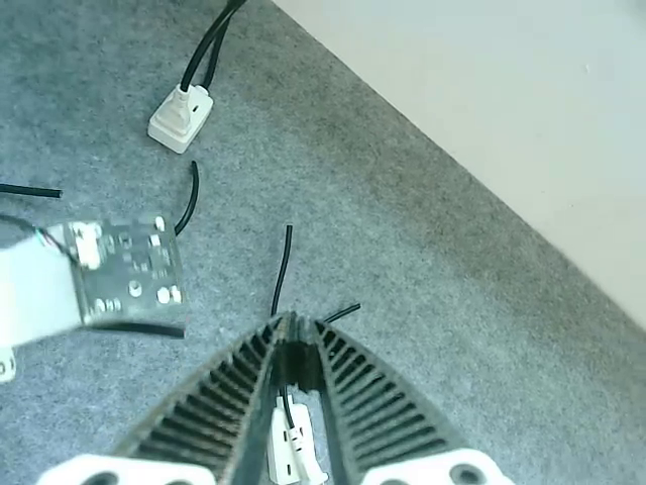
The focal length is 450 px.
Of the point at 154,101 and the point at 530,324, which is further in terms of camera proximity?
the point at 530,324

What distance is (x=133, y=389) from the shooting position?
0.301 metres

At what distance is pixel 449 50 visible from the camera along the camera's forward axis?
16.23 inches

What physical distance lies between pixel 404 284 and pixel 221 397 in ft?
1.110

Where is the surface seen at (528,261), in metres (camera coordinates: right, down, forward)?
(0.212, 0.020, 0.505)

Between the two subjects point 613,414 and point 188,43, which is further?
point 613,414

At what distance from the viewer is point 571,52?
1.193 feet

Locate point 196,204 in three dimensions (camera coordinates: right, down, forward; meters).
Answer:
(-0.109, -0.030, 0.355)

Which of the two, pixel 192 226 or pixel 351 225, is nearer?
pixel 192 226

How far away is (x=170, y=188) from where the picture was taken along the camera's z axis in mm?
348

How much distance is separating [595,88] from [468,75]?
0.345 feet

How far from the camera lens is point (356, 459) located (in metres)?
0.083

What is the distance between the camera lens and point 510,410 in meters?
0.436

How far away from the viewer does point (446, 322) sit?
0.432 meters

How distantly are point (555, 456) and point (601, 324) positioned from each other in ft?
0.549

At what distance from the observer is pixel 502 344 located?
454 millimetres

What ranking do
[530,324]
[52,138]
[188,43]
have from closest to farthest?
1. [52,138]
2. [188,43]
3. [530,324]

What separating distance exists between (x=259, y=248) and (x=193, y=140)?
10.1cm

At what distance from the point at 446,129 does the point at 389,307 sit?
201mm

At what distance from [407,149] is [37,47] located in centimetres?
32.7

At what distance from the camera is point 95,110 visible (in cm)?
34.0

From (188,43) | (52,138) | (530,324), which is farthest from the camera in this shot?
(530,324)

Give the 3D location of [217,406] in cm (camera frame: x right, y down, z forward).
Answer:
(-2.4, 3.3, 9.3)
